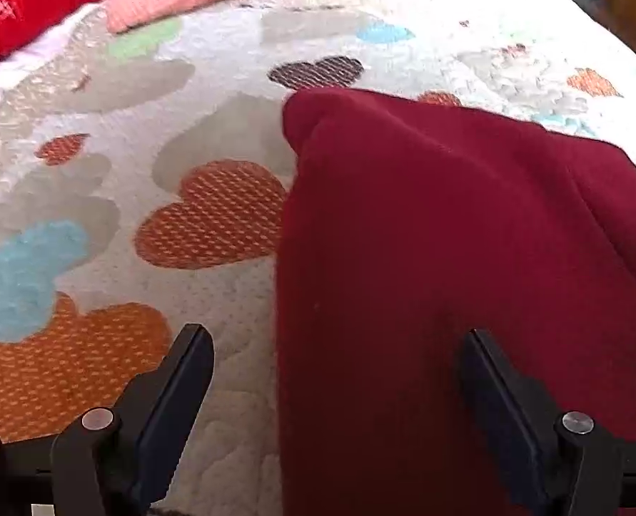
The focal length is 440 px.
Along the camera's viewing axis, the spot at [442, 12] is 17 inches out.
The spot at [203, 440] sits 6 inches from the camera.
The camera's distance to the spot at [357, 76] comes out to 13 inches.
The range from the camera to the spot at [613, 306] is 5 inches.
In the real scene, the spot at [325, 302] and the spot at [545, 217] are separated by 4 inches, point to point.
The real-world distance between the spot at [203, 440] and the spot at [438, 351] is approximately 4 inches.
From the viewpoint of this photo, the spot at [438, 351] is 5 inches away.
